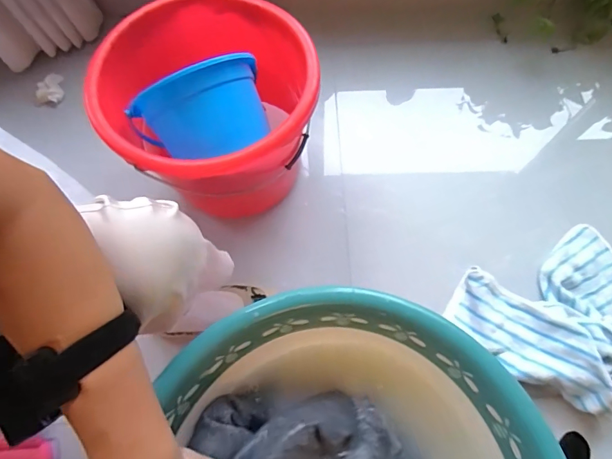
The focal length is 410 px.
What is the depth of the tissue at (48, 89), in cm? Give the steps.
Opposite edges: (52, 73), (52, 106)
True size ≈ 7.8 cm
Size in pixels = 106 - 73 = 33 px
Depth = focal length × true size / size in pixels = 410 × 7.8 / 33 = 96.9 cm
